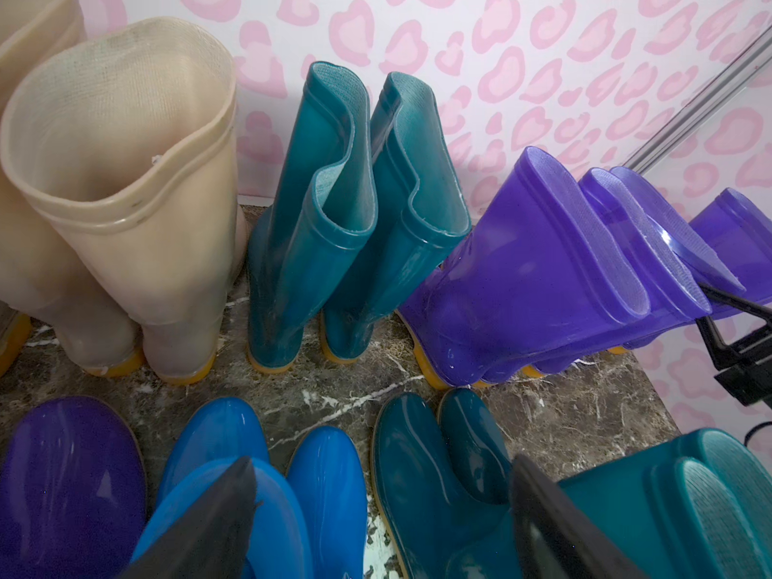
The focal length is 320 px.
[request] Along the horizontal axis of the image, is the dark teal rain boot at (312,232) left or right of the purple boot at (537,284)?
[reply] left
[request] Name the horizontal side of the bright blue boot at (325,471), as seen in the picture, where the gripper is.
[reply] right
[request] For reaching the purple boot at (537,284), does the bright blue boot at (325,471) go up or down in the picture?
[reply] up
